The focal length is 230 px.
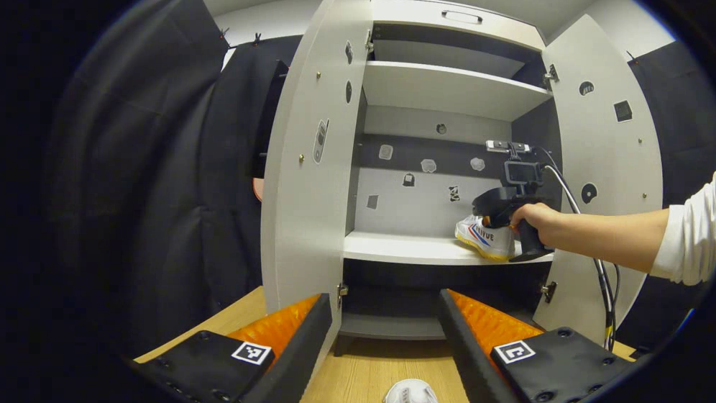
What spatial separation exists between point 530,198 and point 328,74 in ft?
1.137

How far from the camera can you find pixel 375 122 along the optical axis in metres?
0.681

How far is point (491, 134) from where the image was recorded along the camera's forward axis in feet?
2.056

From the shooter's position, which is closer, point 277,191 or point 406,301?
point 277,191

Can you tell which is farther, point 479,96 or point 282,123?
point 479,96

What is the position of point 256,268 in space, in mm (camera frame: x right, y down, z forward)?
(-496, 367, 1003)

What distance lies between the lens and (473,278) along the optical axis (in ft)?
2.048

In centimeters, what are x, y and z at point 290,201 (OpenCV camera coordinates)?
(-5.5, 0.0, 18.1)

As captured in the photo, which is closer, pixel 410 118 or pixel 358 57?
pixel 358 57

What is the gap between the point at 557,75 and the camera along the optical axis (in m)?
0.309

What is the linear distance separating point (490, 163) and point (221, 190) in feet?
3.550

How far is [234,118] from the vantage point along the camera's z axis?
0.913 m

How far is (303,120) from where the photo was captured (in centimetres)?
18.7

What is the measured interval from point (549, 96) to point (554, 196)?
0.293 m

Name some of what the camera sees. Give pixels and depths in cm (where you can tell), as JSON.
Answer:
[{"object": "white shoe", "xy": [484, 240], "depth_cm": 36.3}, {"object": "wooden floor", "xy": [356, 381]}, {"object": "white sleeve", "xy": [698, 234]}, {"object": "shoe cabinet", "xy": [453, 90], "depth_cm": 49.3}]

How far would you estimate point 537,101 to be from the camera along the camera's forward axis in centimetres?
41.5

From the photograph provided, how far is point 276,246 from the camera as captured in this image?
161 mm

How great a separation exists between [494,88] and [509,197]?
0.360 metres
